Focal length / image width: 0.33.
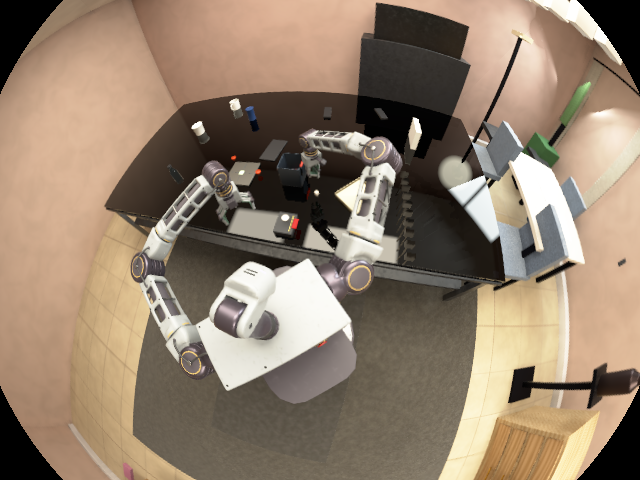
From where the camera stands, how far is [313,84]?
7.941ft

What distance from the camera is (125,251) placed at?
1931 mm

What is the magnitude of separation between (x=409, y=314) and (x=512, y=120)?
3.176 metres

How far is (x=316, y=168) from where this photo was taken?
40.48 inches

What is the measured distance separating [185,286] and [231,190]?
5.113 feet

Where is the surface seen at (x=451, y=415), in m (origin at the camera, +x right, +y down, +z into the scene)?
(1.109, 1.480, 1.099)

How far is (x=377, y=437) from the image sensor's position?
1100 mm

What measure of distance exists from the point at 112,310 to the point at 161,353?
1056mm

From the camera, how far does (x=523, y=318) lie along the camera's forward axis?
1.383 m

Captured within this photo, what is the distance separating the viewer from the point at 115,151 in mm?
1970

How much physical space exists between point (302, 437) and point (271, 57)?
415.1cm

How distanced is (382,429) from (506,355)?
137.0 centimetres

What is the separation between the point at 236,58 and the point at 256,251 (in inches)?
111.96

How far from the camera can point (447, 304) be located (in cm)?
154.4

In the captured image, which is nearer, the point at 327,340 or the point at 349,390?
the point at 327,340

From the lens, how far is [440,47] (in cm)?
122.0

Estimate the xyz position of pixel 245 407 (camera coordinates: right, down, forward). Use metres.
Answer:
(-0.593, 1.333, 1.244)

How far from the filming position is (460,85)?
147.5 centimetres

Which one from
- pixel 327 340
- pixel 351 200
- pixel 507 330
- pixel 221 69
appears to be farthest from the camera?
pixel 221 69

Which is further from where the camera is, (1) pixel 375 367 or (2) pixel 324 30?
(2) pixel 324 30

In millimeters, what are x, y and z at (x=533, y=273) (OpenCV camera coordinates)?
(1701, 267, 1059)

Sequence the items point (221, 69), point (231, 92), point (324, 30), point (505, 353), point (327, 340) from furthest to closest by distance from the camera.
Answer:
point (231, 92) → point (221, 69) → point (324, 30) → point (505, 353) → point (327, 340)

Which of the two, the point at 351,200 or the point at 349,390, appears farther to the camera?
the point at 349,390
